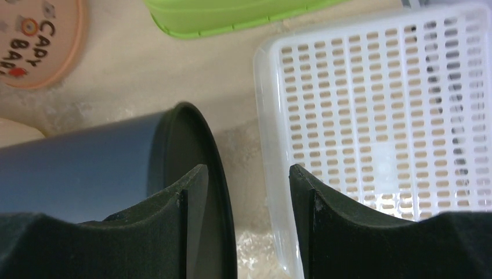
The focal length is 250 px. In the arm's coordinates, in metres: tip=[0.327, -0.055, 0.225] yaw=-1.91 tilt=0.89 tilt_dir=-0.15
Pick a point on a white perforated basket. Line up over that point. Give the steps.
White perforated basket: at (373, 85)
Going straight down, the gripper lands at: (276, 154)
Offset right in the picture: about 0.093 m
Offset up in the picture: about 0.067 m
Picture right, in the arm's axes = (cos(yaw), sin(yaw)) = (cos(-1.91), sin(-1.91)) = (-0.333, -0.943)
Picture up, in the arm's axes = (-sin(yaw), cos(yaw)) = (0.943, -0.333)
Move = offset right * picture right + offset up * picture up = 0.093 * (-0.333, -0.943) + 0.067 * (0.943, -0.333) = (0.032, -0.110) m
New position = tip + move = (0.327, -0.055) + (0.032, -0.110) = (0.359, -0.165) m
Length of the move = sqrt(0.032^2 + (-0.110)^2) = 0.115 m
Lined up before the move (within 0.02 m)? 0.115 >= 0.02, so no
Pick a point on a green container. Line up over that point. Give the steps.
Green container: at (188, 18)
Going straight down, the gripper lands at: (276, 154)
Offset right in the picture: about -0.121 m
Offset up in the picture: about 0.176 m
Picture right, in the arm's axes = (cos(yaw), sin(yaw)) = (cos(-1.91), sin(-1.91)) = (-0.333, -0.943)
Picture up, in the arm's axes = (-sin(yaw), cos(yaw)) = (0.943, -0.333)
Move = offset right * picture right + offset up * picture up = -0.121 * (-0.333, -0.943) + 0.176 * (0.943, -0.333) = (0.206, 0.055) m
New position = tip + move = (0.327, -0.055) + (0.206, 0.055) = (0.533, 0.000) m
Length of the move = sqrt(0.206^2 + 0.055^2) = 0.213 m
Lined up before the move (within 0.02 m)? 0.213 >= 0.02, so no
